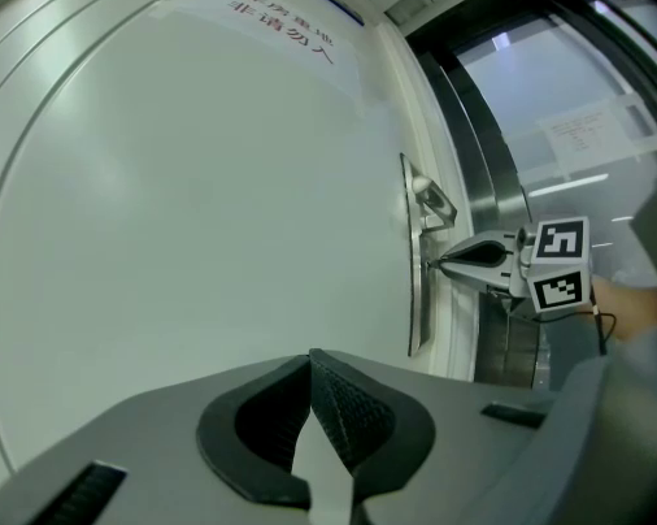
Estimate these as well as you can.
Which has the larger distance to the camera, the plate near (416,298) or the point at (316,237)?
=> plate near (416,298)
How much is the distance from the point at (384,109) to the plate near (416,298)? [mm]
=> 353
Could you tell me how far apart the point at (222,320) and the point at (252,324) really are? [mm]
=> 22
